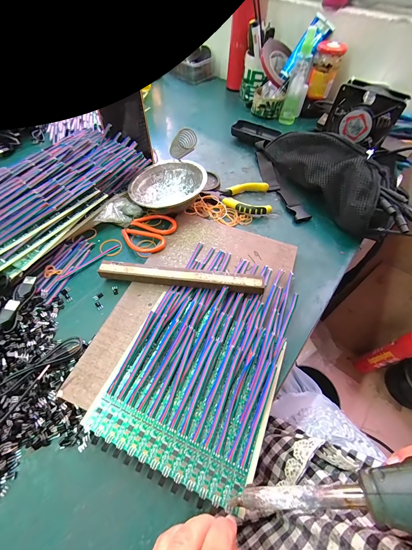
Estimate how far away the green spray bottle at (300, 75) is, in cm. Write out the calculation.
Edge pixels: (314, 25), (287, 125)
True span across the line of sight ≈ 24.7 cm
Span in pixels = sqrt((314 - 287)^2 + (125 - 25)^2) = 104 px
Focal length ≈ 230 px
Depth = focal length * true span / span in pixels = 230 * 24.7 / 104 = 54.6 cm
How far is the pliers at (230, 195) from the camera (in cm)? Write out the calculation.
Edge pixels: (202, 192), (268, 184)
True span across the line of sight ≈ 11.9 cm
Span in pixels = sqrt((268 - 202)^2 + (192 - 184)^2) = 66 px
Depth = focal length * true span / span in pixels = 230 * 11.9 / 66 = 41.5 cm
